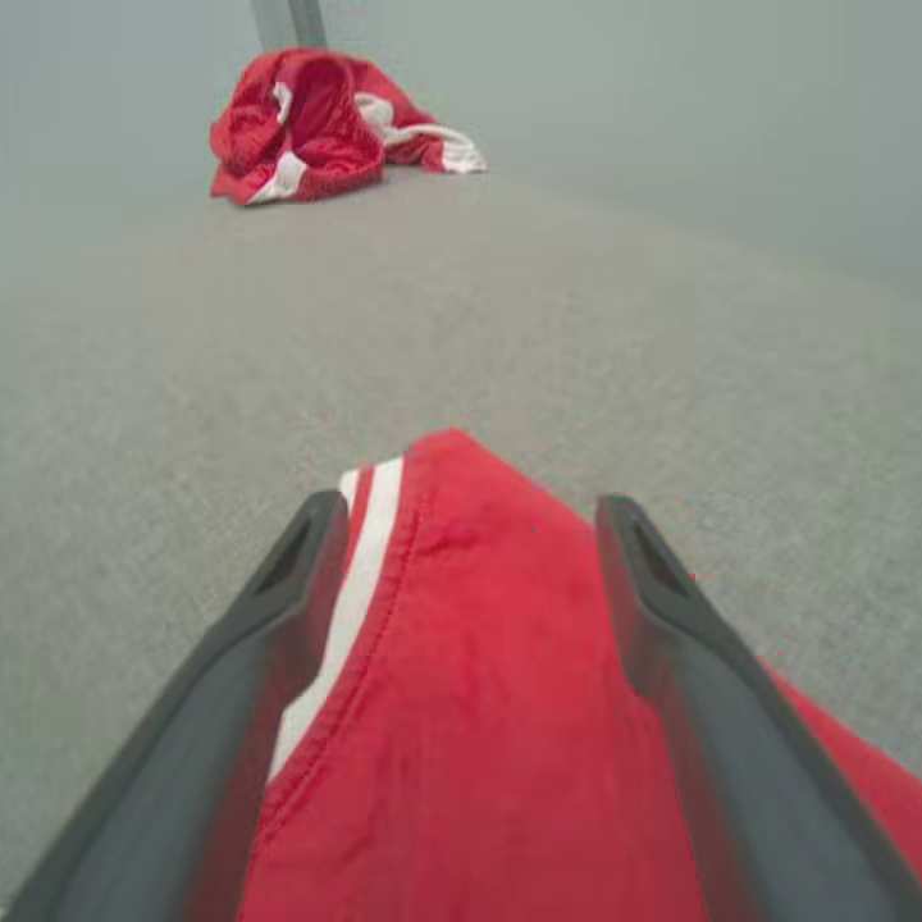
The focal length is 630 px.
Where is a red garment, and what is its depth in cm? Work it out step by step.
Position in the image: (322, 119)
Edge pixels: (326, 51), (349, 188)
Span in pixels = sqrt((349 - 326)**2 + (188 - 51)**2) = 139 px
Actual span ~ 9.3 cm
Distance = focal length * actual span / span in pixels = 630 * 9.3 / 139 = 42.2 cm
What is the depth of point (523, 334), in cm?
27.8
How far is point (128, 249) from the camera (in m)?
0.422
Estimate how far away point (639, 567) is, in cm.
9.1
